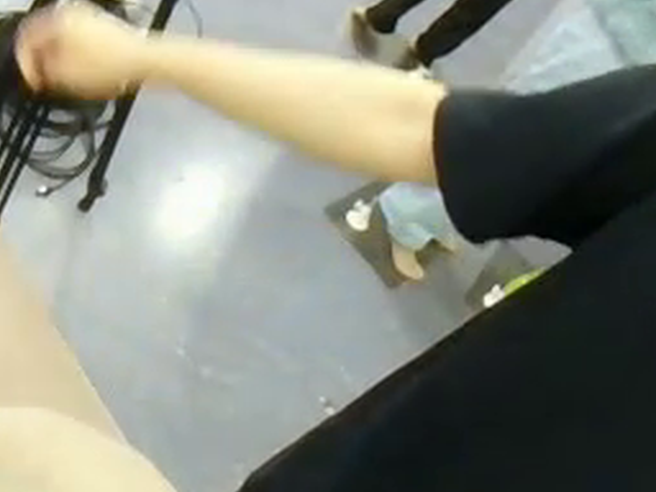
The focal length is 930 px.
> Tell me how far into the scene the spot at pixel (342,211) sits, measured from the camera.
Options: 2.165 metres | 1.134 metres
2.165 metres
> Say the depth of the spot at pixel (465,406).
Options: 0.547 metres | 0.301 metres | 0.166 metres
0.547 metres
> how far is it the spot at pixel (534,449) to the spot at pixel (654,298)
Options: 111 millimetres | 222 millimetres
111 millimetres
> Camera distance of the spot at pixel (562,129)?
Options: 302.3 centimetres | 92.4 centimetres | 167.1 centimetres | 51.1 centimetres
51.1 centimetres
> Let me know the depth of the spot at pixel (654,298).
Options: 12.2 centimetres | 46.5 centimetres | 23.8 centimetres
46.5 centimetres
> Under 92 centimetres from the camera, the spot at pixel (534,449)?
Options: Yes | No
Yes
